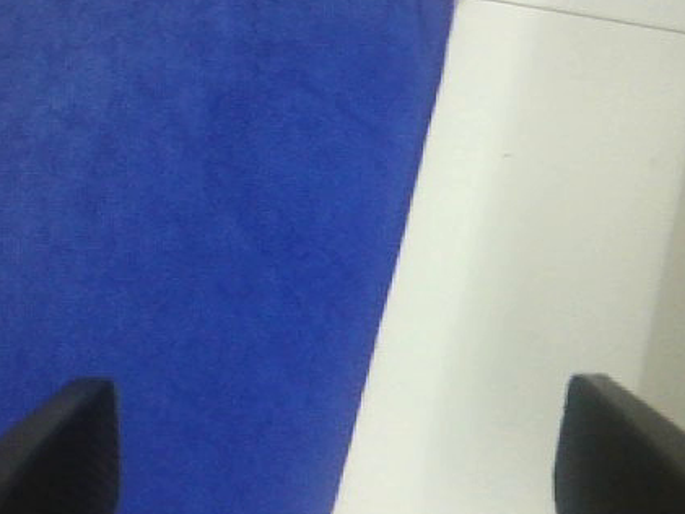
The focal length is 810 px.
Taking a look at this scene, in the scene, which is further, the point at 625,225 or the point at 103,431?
the point at 625,225

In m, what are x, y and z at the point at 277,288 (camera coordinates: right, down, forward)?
(-0.034, 0.016, 0.424)

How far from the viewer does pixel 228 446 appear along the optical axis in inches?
16.37

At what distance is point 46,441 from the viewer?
0.095 meters

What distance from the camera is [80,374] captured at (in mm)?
424

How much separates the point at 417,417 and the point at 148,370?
0.140 m

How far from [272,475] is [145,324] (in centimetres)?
10.1

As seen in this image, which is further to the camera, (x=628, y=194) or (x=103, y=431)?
(x=628, y=194)

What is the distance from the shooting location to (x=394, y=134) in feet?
1.403

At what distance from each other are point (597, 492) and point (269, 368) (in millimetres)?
321

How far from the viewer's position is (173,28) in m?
0.442

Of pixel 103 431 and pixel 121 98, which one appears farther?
pixel 121 98

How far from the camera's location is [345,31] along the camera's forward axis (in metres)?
0.436

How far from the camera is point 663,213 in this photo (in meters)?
0.417

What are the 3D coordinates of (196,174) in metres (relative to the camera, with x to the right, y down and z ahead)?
(-0.078, -0.044, 0.433)

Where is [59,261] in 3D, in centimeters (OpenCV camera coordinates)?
(-15.0, 0.2, 43.2)

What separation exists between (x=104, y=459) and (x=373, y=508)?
315mm

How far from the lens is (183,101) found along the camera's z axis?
1.434ft

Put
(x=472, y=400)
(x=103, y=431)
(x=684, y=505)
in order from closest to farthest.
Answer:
(x=684, y=505), (x=103, y=431), (x=472, y=400)

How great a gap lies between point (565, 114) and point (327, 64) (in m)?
0.128

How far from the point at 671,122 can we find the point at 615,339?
115 millimetres

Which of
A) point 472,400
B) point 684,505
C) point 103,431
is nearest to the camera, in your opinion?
point 684,505

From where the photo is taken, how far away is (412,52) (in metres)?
0.432
